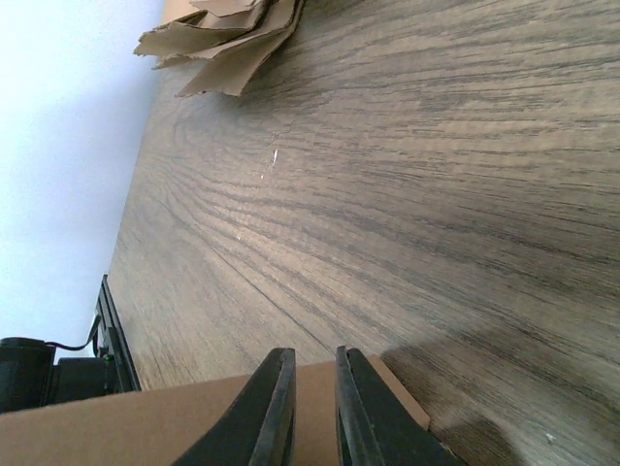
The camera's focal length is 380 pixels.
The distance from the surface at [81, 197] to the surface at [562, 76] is 75.2 cm.
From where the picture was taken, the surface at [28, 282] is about 66.6 cm away.
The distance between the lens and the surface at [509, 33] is 13.0 cm.
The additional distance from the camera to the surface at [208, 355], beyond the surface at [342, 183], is 9.0 cm.
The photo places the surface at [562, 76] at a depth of 11.3 cm.
